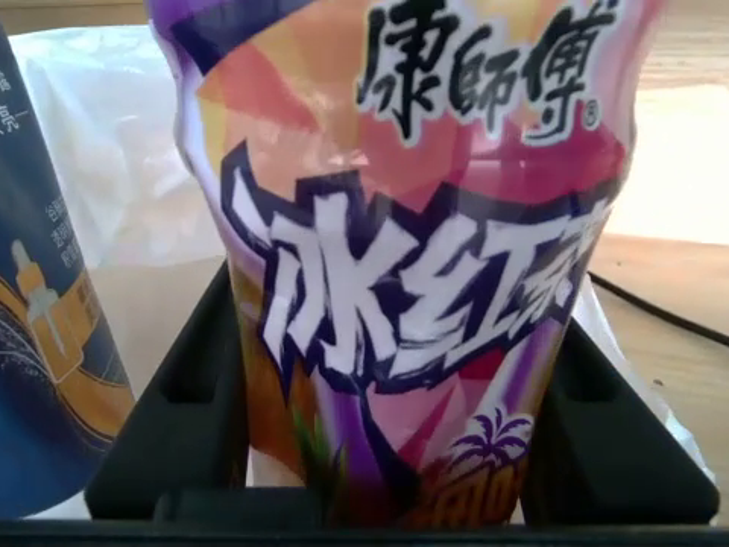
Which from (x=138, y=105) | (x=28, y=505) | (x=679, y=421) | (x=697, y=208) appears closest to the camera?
(x=28, y=505)

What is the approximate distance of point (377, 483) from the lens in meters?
0.079

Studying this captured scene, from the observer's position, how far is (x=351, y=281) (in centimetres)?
6.5

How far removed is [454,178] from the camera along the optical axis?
0.058 meters

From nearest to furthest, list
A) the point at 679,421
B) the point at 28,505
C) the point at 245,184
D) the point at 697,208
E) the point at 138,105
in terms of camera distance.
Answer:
the point at 245,184 → the point at 28,505 → the point at 138,105 → the point at 679,421 → the point at 697,208

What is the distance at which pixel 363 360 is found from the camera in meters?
0.070

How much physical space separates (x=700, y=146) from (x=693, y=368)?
0.138 meters

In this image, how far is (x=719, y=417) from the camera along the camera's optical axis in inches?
9.35

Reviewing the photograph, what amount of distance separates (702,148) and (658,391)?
0.159 meters

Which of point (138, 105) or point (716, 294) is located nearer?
point (138, 105)

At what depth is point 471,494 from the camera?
0.084 m

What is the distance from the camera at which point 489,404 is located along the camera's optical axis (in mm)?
76

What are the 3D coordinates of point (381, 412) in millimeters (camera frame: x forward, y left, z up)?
(73, -2, -20)

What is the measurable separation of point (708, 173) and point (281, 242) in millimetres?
342

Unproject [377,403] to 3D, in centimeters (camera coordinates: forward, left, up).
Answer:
(7.2, -0.2, -1.9)

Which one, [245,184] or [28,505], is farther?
[28,505]

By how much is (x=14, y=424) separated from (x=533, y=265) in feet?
0.426

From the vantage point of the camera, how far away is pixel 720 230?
33.3 cm

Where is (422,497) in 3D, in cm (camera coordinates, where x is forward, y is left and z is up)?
(8.1, -0.9, -3.6)

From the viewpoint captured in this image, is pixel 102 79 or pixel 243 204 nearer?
pixel 243 204

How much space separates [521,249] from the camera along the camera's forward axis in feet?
0.208

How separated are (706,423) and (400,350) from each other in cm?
23.1

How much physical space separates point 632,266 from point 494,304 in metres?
0.333
